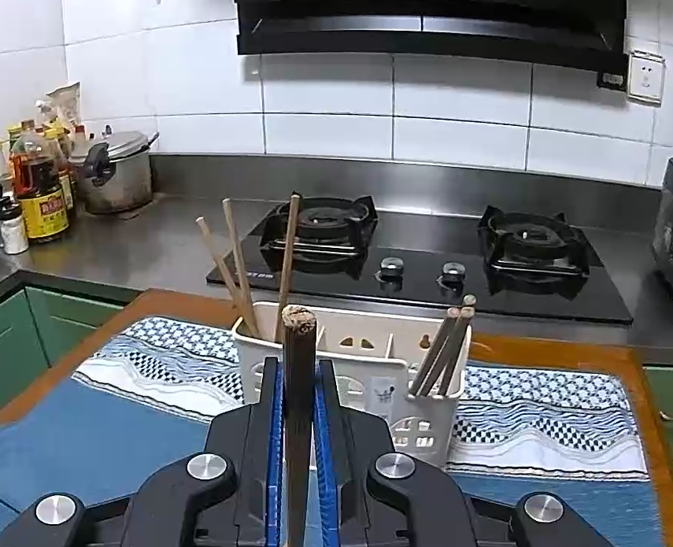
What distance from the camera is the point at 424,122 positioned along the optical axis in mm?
1094

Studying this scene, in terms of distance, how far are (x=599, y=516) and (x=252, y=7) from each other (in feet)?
3.76

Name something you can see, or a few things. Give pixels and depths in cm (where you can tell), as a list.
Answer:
- basket [375, 404]
- single dark chopstick [297, 347]: 10.7 cm

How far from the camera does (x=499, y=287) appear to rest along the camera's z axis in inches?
32.22

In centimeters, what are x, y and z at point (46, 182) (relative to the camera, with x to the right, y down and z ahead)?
(-66.8, -20.6, 96.2)

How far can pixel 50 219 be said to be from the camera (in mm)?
983

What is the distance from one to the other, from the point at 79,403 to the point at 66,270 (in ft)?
1.57

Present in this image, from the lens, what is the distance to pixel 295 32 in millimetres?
1007

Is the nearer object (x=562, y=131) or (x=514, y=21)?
(x=514, y=21)

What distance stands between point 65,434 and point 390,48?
0.95 metres

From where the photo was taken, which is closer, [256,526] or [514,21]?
[256,526]

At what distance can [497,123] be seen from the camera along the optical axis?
1.05 meters

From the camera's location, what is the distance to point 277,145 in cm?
120.0

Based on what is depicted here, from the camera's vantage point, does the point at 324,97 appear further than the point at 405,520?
Yes

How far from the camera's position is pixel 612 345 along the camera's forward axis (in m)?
0.62

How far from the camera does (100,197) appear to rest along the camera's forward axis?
3.654ft

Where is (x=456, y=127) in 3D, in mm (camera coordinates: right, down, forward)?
(288, -340, 1083)

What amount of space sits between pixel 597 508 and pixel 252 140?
1112 mm
